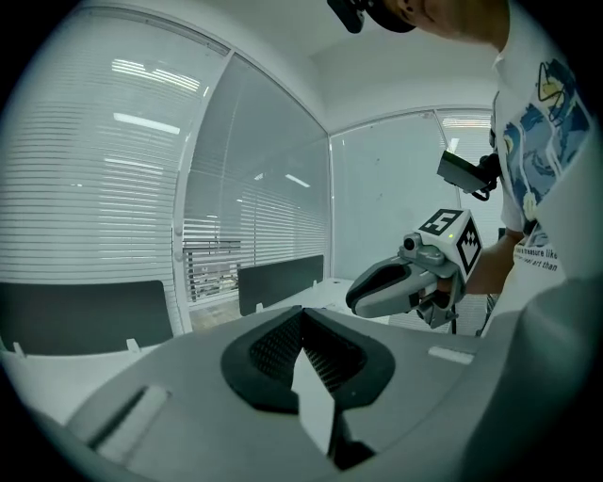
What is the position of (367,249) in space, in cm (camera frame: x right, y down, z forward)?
(57.7, 9.0, 116.4)

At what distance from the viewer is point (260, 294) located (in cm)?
68.6

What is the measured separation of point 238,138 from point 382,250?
4.143 ft

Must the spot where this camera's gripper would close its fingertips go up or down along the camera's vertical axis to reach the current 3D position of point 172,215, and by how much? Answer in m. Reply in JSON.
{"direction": "up", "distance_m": 0.137}

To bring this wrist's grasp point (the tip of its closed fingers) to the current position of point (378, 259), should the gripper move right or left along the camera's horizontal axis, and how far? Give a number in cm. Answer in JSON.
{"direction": "right", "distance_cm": 64.2}

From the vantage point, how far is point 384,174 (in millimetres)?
1048

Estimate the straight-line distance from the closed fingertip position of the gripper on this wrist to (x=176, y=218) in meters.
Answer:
0.552

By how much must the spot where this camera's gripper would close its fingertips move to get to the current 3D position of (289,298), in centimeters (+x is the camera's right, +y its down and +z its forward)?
(-8.1, 32.5, 73.8)

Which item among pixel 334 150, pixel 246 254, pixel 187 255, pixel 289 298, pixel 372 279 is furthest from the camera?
pixel 334 150

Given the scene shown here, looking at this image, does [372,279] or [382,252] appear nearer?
[372,279]

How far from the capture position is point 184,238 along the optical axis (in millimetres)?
438

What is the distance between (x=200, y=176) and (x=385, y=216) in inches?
49.38

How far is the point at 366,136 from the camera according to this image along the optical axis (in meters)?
1.105

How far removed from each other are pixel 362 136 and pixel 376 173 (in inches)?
16.95

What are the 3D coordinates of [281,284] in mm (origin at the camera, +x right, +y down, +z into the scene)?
(-117, 270, 803)

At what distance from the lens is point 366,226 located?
3.828ft

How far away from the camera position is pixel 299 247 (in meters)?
0.980

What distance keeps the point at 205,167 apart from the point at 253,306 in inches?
26.59

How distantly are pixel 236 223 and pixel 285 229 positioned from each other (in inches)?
12.44

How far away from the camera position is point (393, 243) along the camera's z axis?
1.035 m

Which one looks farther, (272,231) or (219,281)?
(272,231)

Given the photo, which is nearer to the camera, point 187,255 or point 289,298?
point 187,255

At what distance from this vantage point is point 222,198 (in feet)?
1.839

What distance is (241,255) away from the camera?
25.13 inches

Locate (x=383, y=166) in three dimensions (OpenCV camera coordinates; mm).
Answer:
(711, -627, 1047)

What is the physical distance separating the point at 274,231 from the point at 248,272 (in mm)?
281

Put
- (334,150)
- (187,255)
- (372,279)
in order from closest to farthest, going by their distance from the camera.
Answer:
(372,279), (187,255), (334,150)
